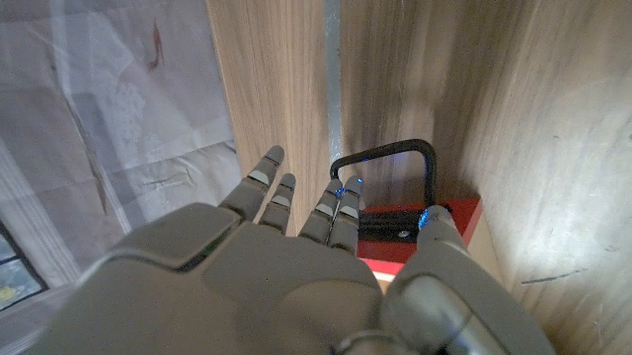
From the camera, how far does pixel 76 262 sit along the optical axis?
0.306m

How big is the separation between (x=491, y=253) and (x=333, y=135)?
179mm

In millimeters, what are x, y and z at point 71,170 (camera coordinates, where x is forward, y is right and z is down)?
(282, -320, -18)

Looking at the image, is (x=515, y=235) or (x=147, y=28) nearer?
(x=515, y=235)

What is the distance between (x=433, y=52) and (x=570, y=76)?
0.250 feet

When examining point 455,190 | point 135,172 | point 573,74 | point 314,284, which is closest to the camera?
point 314,284

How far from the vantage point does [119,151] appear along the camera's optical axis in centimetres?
31.3

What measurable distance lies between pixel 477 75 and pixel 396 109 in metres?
0.060

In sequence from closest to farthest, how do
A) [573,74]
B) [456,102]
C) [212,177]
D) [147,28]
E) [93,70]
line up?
[573,74] → [456,102] → [93,70] → [147,28] → [212,177]

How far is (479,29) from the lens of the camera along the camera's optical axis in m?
0.139

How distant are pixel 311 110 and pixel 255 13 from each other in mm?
136

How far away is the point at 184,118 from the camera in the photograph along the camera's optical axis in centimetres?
36.5

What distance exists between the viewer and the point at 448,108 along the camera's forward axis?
0.545ft

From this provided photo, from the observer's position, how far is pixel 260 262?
66mm

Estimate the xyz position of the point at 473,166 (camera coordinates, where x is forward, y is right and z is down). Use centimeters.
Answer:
(16.8, 11.8, -1.4)

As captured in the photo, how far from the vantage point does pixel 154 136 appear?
1.115 feet

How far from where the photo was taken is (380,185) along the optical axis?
0.233m

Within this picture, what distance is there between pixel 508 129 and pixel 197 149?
0.427 m

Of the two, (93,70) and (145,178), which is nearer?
(93,70)

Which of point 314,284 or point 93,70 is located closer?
point 314,284

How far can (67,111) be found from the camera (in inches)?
10.55

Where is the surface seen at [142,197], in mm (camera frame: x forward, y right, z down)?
(347, -281, 18)

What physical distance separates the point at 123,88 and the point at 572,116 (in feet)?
1.494
